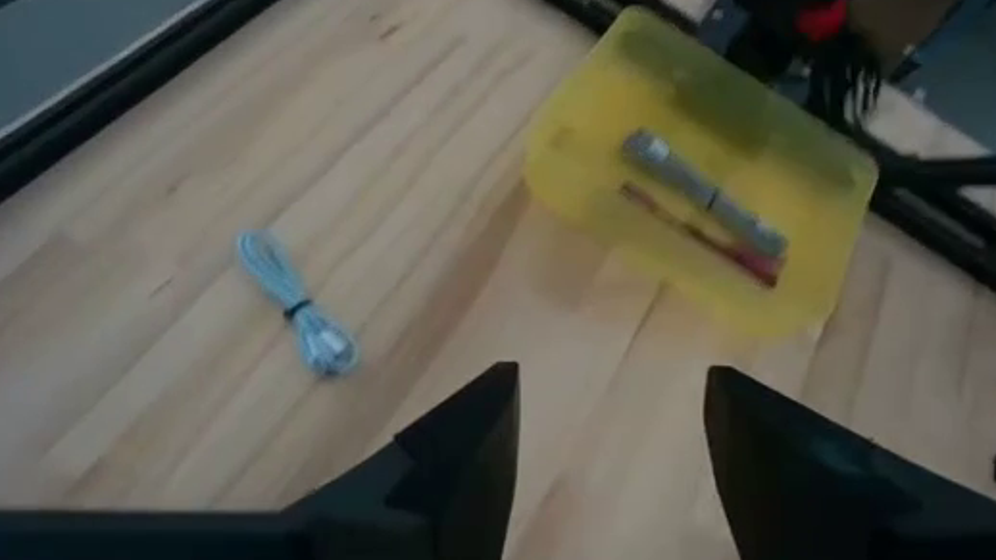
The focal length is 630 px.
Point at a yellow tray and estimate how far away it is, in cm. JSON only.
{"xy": [652, 83], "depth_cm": 58.5}
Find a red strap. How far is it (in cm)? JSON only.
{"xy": [820, 20], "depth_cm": 48.0}
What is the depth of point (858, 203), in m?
0.511
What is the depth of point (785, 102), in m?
0.535
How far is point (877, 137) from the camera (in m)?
0.621
